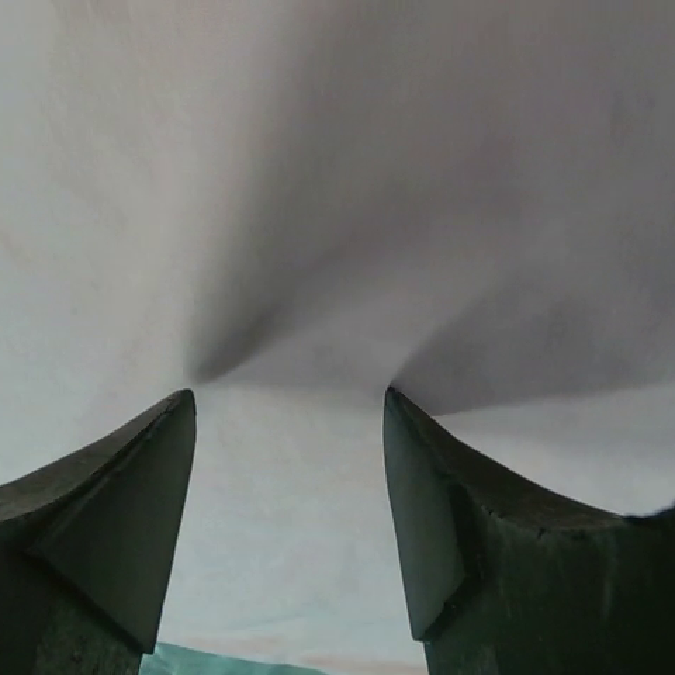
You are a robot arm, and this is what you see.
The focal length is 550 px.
The Euclidean distance from the gripper fingertips to the fabric @ (x=284, y=210) is 5 centimetres.
